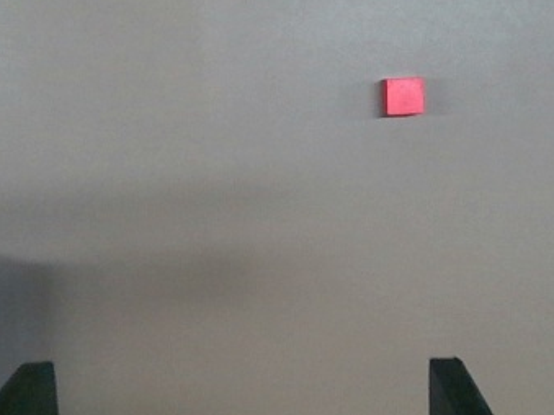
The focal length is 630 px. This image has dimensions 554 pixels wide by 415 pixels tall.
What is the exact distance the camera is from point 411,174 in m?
0.657

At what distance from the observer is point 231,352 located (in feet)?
2.317

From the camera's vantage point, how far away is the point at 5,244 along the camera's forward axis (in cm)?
69.6

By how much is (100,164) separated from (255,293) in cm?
21.5

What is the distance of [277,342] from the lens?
0.701 m

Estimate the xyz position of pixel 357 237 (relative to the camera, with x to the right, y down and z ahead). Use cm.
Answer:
(8.4, 3.0, 67.3)

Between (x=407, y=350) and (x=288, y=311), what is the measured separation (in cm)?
13.5

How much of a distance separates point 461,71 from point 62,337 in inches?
20.24

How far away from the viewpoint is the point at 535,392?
69.5 cm

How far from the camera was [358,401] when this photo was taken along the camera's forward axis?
0.708 metres

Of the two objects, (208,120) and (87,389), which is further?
(87,389)

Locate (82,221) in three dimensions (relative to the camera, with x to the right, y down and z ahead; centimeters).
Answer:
(-20.9, 1.4, 68.6)

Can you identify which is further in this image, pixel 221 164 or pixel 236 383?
pixel 236 383

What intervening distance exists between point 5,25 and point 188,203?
268 millimetres

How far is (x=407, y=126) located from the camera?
647 mm

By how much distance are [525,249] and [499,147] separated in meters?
0.111

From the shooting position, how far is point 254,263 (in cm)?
68.5

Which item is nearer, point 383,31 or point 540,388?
point 383,31

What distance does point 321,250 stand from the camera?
0.678 metres

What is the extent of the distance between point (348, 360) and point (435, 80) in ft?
1.022

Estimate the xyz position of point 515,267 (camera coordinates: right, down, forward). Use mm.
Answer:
(251, 62, 669)
